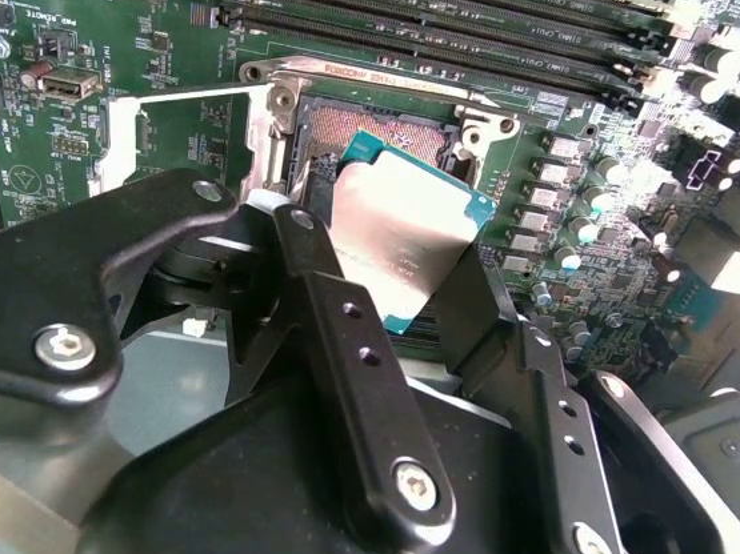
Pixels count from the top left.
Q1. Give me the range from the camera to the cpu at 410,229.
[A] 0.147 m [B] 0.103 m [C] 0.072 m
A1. A

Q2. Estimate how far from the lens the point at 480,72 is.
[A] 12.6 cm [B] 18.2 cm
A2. B

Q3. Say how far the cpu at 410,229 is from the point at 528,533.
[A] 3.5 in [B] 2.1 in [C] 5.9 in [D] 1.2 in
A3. A

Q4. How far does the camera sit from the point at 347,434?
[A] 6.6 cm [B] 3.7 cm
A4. A

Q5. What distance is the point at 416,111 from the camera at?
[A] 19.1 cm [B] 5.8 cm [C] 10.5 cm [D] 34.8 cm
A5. A

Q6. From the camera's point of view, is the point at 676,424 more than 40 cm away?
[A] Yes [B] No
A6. B

